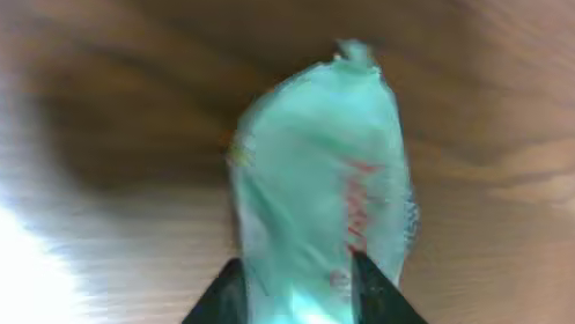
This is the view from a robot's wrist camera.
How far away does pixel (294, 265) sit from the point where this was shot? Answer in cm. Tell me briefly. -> About 12 centimetres.
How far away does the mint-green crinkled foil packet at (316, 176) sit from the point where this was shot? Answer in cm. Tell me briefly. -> About 12 centimetres.
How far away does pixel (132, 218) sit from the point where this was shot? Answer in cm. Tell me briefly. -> About 11 centimetres.
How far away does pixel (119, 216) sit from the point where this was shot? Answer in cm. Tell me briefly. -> About 11 centimetres.
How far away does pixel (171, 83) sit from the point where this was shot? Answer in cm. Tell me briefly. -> About 11 centimetres.
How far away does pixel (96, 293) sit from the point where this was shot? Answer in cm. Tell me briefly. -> About 11 centimetres.
